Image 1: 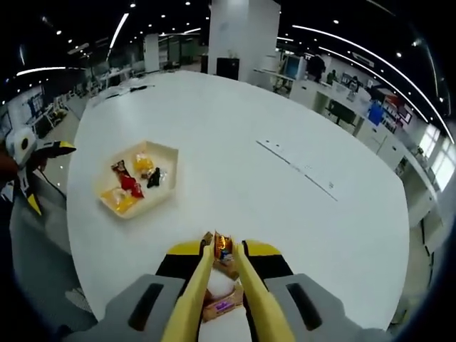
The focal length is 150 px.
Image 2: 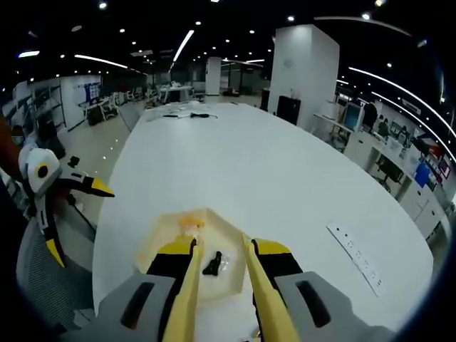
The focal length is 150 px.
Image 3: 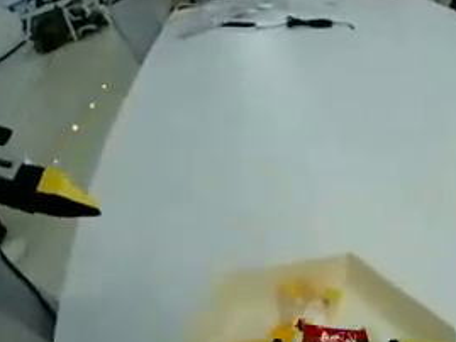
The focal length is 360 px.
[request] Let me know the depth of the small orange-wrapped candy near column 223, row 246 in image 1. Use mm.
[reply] 111 mm.
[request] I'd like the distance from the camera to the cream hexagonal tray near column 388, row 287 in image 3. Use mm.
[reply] 251 mm.
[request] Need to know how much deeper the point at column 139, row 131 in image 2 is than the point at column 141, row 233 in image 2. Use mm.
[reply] 509 mm.
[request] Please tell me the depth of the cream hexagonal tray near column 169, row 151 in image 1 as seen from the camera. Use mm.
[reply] 343 mm.
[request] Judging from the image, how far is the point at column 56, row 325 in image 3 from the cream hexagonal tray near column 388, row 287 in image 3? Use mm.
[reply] 321 mm.
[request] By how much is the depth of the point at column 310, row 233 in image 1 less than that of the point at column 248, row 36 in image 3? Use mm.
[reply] 725 mm.
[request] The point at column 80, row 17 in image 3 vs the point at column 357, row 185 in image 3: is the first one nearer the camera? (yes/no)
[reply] No.
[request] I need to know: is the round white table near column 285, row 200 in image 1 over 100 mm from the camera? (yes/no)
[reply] Yes.
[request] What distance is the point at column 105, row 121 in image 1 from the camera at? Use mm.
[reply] 527 mm.
